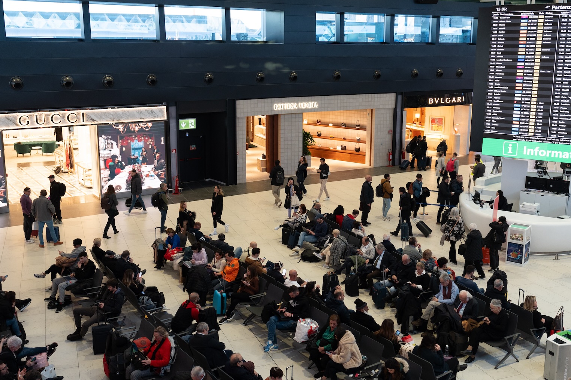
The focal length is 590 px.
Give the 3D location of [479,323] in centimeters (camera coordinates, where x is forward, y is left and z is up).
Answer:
(991, -321, -220)

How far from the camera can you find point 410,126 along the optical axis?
107 ft

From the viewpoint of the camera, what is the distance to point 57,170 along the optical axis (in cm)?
2372

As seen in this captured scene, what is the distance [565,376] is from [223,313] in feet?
19.9

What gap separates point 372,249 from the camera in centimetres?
1338

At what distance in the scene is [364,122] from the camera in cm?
2808

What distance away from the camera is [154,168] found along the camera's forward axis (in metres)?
21.5

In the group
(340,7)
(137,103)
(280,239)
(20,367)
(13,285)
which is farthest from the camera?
(340,7)

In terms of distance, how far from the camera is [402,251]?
524 inches

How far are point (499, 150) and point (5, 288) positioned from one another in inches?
504

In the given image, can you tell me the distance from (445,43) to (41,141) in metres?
19.5

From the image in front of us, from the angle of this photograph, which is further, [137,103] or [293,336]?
[137,103]

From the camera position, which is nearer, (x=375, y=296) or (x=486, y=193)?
(x=375, y=296)

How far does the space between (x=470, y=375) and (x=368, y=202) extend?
8346 millimetres

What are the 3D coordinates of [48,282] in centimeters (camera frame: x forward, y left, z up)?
(1347, 538, -209)

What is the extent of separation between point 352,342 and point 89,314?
16.2 ft

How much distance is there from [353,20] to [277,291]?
16.9 metres

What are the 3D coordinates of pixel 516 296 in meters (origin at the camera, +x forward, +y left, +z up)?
(12.81, -4.93, -2.27)

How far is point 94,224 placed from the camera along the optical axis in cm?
1792

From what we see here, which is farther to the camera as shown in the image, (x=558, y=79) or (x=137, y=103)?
(x=137, y=103)

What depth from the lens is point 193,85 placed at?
21.4m

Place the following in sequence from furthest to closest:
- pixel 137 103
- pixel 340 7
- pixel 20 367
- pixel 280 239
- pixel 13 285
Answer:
pixel 340 7
pixel 137 103
pixel 280 239
pixel 13 285
pixel 20 367

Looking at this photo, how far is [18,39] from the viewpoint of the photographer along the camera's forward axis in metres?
18.2
